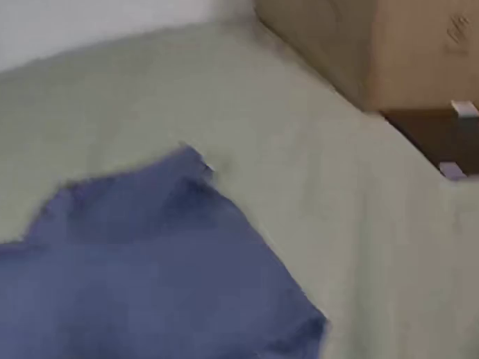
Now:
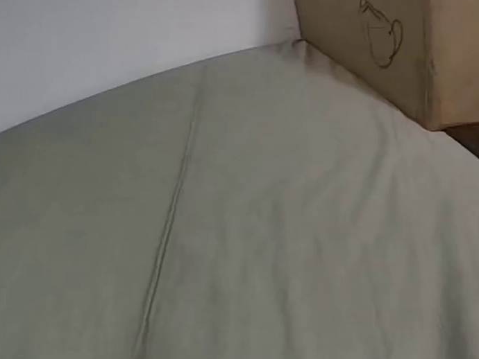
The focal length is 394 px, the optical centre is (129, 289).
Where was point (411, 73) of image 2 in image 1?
[352, 53]
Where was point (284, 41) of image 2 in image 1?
[238, 18]
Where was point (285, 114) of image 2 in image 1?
[219, 88]
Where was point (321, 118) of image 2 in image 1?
[254, 94]
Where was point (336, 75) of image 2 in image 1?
[281, 54]
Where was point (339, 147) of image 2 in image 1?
[266, 124]
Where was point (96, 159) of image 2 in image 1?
[24, 124]
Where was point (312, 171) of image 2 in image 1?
[233, 146]
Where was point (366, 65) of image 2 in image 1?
[312, 45]
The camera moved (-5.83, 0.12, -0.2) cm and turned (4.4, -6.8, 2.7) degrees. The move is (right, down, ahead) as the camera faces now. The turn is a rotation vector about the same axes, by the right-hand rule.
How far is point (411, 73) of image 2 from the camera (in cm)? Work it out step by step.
Same point in image 1: (352, 53)
Lens distortion: too large to triangulate
Depth ≈ 43.4 cm
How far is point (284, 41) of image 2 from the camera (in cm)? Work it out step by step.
Same point in image 1: (238, 18)
Lens distortion: too large to triangulate
Depth ≈ 85.1 cm
